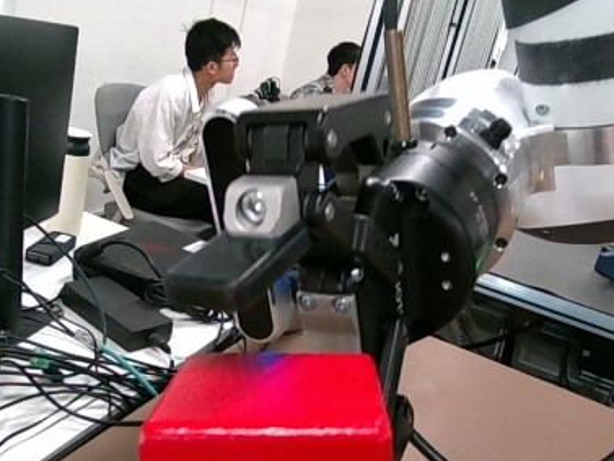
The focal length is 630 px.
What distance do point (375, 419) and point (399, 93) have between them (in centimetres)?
17.8

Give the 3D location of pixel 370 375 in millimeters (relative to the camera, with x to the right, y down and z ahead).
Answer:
(15, 35, 149)

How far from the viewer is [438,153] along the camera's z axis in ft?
0.895

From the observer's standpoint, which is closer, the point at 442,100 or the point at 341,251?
the point at 341,251

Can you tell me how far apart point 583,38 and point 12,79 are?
86.0cm

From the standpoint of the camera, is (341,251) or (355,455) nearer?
(355,455)

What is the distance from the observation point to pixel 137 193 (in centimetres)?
272.9

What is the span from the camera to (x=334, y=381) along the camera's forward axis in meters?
0.143

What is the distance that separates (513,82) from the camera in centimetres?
34.3

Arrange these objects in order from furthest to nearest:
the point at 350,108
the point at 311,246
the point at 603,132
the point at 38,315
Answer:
the point at 38,315, the point at 603,132, the point at 350,108, the point at 311,246

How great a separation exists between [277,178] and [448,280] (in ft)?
0.337

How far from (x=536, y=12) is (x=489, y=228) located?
0.103 metres

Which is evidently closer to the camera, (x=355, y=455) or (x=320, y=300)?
(x=355, y=455)

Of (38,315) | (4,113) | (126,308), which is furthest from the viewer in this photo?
(126,308)

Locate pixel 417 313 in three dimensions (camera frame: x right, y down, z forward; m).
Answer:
(0.048, 0.036, 0.269)

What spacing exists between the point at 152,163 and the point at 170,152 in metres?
0.093

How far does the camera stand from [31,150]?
3.338ft

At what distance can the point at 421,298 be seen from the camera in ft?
0.877

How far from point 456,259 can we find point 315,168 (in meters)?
0.085

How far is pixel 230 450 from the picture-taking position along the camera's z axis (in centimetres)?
11.8

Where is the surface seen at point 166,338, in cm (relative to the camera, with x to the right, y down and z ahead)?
(-22.4, 17.3, 100.4)

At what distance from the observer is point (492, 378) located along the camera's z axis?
1.111 m

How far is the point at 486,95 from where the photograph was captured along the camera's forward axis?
0.322m
